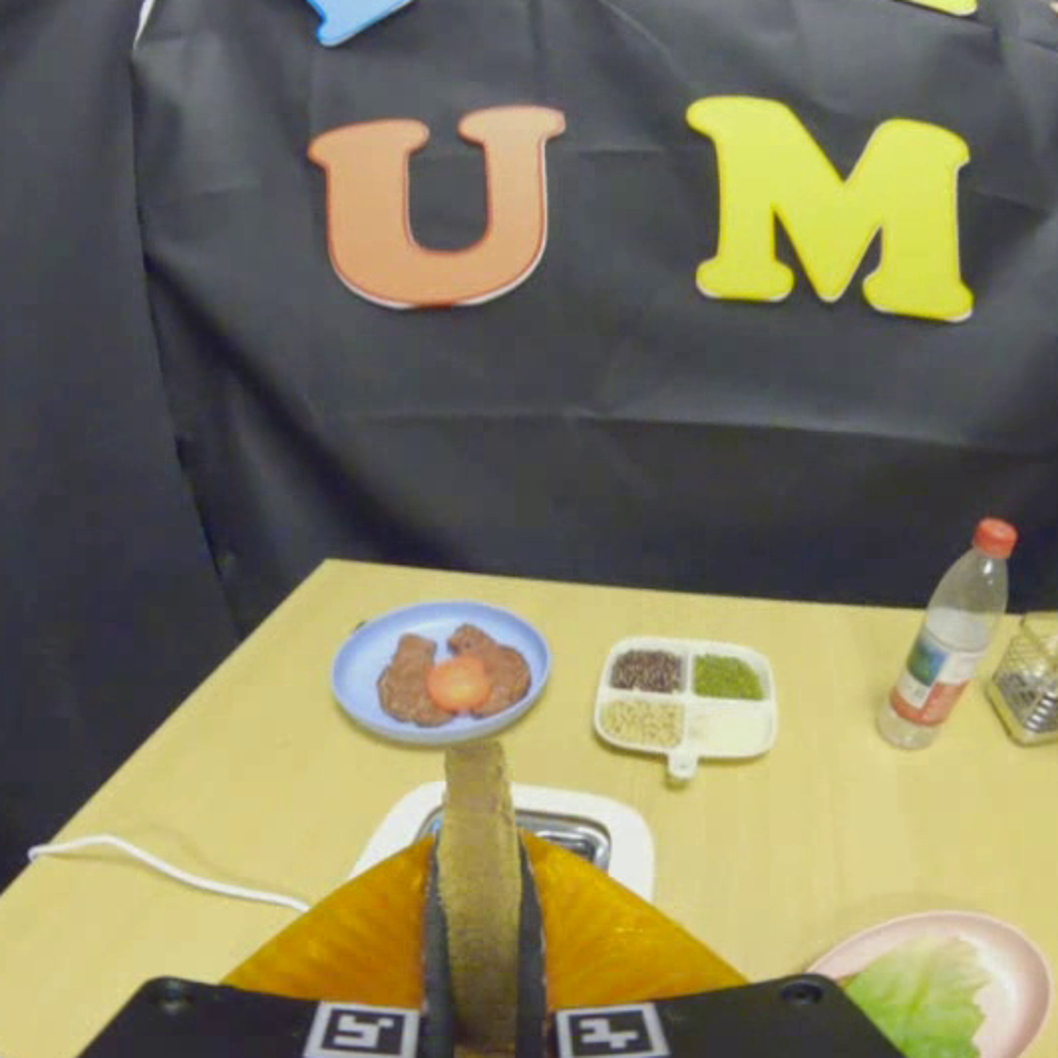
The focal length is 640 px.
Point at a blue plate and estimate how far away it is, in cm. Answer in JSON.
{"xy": [434, 619], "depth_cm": 66.4}
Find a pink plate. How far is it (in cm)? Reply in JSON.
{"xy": [850, 953], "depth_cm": 26.8}
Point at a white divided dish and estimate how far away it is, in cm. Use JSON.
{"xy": [726, 724], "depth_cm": 49.7}
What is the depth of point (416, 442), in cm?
81.9
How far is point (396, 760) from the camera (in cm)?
49.4
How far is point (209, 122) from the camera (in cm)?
62.1
